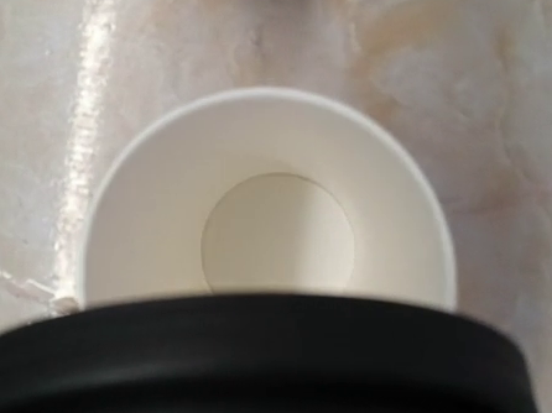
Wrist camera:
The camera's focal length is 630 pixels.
need distance the spot at (x=19, y=43) to the spot at (x=339, y=404)
I need it in millimeters. A rough figure will do.
The distance is about 243 mm.

Depth of the spot at (x=72, y=343) from the viewer? I need it in millimeters. A rough figure will do.
That's 62 mm.

Is the spot at (x=187, y=45) located more distant from the camera compared to the spot at (x=339, y=404)?
Yes

